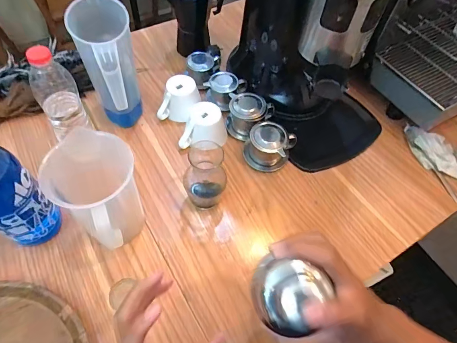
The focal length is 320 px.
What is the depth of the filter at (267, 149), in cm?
62.3
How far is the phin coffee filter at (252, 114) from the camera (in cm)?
66.8
